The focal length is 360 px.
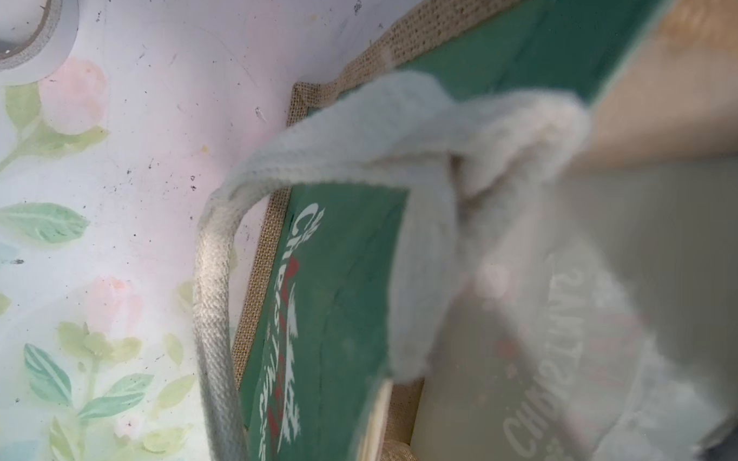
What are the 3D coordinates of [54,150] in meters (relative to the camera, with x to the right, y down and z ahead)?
(-0.201, -0.048, 0.211)

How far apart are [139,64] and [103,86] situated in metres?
0.026

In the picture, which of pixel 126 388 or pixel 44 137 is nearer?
pixel 44 137

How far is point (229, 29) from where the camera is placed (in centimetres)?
24.4

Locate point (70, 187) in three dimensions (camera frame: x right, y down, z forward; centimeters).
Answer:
(-19.6, -2.7, 21.6)

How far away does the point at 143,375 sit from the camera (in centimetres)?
24.3

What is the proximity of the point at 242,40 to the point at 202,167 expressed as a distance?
0.084 metres

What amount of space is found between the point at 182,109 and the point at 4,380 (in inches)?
8.38

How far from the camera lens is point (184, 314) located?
0.820ft

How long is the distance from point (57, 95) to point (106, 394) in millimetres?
194

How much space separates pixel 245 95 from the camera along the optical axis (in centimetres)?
25.1

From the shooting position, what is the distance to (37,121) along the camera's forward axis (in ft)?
0.678

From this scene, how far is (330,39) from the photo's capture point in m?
0.269

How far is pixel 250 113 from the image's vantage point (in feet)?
0.833

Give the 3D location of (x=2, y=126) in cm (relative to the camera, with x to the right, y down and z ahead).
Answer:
(-22.5, -6.0, 20.0)

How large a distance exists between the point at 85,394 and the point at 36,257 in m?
0.097

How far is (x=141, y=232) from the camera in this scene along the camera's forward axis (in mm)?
234

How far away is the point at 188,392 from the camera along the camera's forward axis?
0.256 m

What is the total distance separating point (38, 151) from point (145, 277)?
9.7 centimetres
